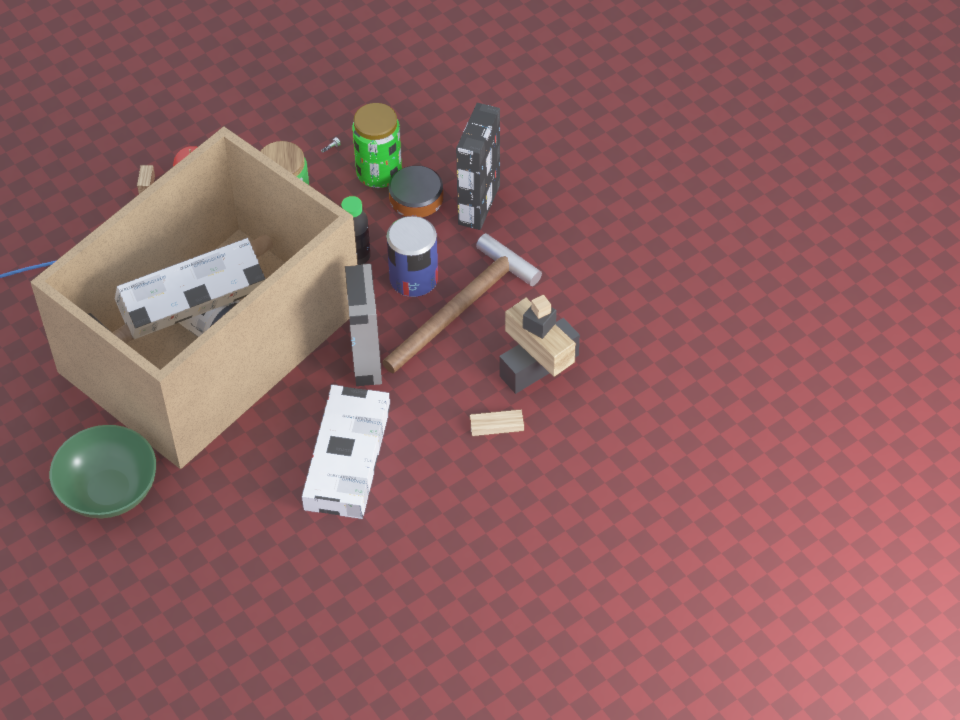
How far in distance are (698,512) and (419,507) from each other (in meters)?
0.394

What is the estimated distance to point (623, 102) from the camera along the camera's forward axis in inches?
133.20

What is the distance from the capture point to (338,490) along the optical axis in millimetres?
2916

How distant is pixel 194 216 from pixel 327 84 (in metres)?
0.419

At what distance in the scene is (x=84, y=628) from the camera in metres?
2.837

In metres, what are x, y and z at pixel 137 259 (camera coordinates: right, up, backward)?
(-0.503, 0.148, -3.058)

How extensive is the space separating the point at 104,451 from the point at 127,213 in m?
0.342

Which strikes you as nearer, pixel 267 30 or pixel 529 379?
pixel 529 379

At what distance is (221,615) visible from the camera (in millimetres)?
2846

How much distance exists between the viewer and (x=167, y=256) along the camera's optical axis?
311.7cm

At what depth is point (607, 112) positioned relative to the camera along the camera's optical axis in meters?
3.371

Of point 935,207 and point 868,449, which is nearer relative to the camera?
point 868,449

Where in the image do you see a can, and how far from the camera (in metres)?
[412, 256], 3.073 metres

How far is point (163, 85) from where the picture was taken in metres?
3.413

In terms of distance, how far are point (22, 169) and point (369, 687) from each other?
107.9cm

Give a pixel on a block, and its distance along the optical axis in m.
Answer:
(540, 323), 2.959 m

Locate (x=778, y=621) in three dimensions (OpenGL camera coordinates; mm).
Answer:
(406, -356, -2834)

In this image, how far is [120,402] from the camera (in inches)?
117.10

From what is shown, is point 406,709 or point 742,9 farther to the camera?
point 742,9
